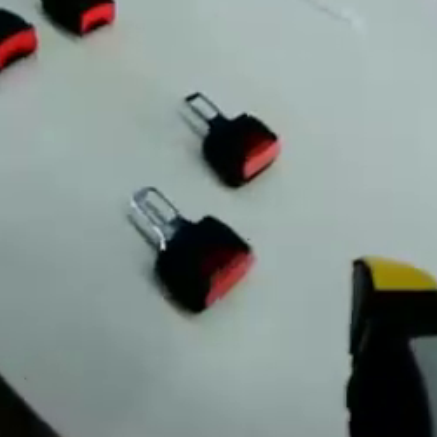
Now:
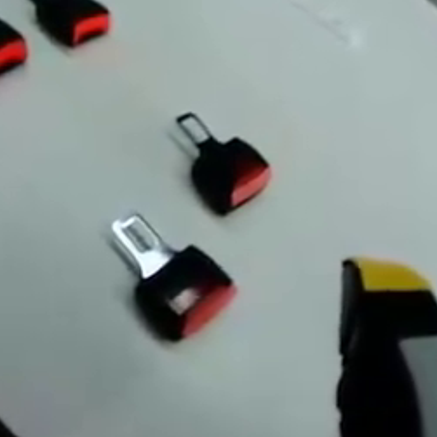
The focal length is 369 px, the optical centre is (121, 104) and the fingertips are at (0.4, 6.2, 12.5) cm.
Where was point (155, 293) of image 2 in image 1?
[175, 264]
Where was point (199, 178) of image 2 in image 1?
[210, 153]
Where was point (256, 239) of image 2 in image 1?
[269, 209]
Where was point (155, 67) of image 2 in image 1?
[161, 52]
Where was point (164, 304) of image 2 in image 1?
[185, 274]
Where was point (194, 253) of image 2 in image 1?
[211, 222]
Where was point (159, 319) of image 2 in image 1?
[179, 290]
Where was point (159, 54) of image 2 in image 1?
[164, 41]
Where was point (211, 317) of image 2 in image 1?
[231, 286]
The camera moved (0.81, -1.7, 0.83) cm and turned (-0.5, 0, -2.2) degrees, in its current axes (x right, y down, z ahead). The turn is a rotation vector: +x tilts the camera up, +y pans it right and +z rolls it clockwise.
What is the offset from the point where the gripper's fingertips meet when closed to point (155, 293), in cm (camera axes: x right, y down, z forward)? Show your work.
In image 1: (175, 264)
Lens distortion: too large to triangulate
Depth by eye ≈ 19.2 cm
Right of the camera ≈ 2.0 cm
Down from the camera ≈ 10.9 cm
Offset = (right, down, depth) - fingertips = (2.0, 10.9, 19.2) - (0.4, 6.2, 12.5) = (1.6, 4.7, 6.7) cm
Between the fingers? no
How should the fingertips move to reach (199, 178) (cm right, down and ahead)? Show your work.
In image 1: (210, 153)
Lens distortion: small
Corrected for the turn = (210, 153) rotated by (0.5, 0, 2.2) degrees = (208, 153)
Disparity in y = 153 - 178 = -25 px
Pixels from centre = 153 - 104 = 49 px
Depth = (focal length · move down - pixels from centre · move ahead) / disparity = (369 · (-1.7) - 49 · 0.83) / (-25) = (-627.3 - 40.67) / (-25) = -667.97 / (-25) = 26.7 cm
Right of the camera ≈ 5.8 cm
Down from the camera ≈ 5.5 cm
Offset = (right, down, depth) - fingertips = (5.8, 5.5, 26.7) - (0.4, 6.2, 12.5) = (5.4, -0.7, 14.2) cm
Between the fingers? no
